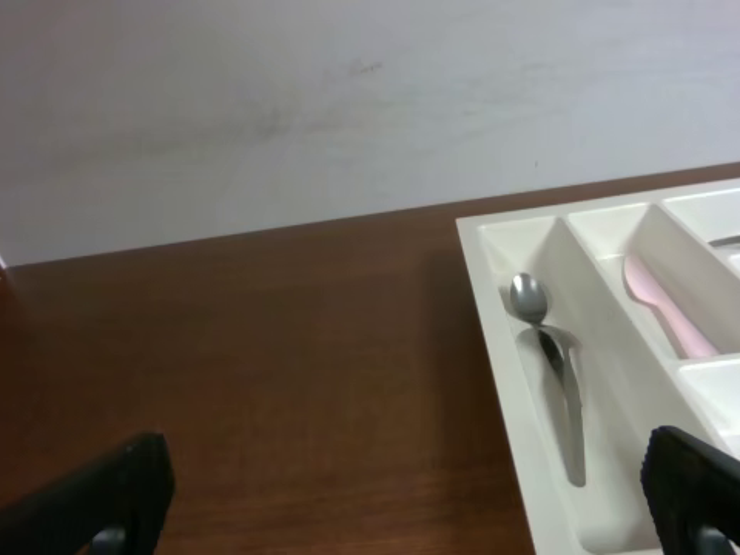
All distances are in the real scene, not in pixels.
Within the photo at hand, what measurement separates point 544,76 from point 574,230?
223mm

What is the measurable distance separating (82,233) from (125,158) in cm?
12.3

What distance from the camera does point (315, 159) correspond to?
594mm

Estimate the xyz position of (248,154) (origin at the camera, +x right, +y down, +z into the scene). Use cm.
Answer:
(-13.9, -14.2, 59.5)

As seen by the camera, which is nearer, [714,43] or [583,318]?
[583,318]

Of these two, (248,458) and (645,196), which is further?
(645,196)

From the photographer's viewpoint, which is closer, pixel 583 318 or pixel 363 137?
pixel 583 318

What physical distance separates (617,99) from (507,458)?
1.469 ft

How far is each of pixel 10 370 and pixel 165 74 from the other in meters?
0.331

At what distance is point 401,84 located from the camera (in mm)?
549

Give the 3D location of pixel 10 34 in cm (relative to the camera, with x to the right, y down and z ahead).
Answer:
(-37.4, -25.3, 55.1)

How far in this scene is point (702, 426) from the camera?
0.226 m

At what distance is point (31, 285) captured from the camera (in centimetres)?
62.1

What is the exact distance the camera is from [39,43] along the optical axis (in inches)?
21.79

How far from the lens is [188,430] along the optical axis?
1.178 ft

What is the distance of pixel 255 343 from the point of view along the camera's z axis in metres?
0.434

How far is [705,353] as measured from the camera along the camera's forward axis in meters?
0.317
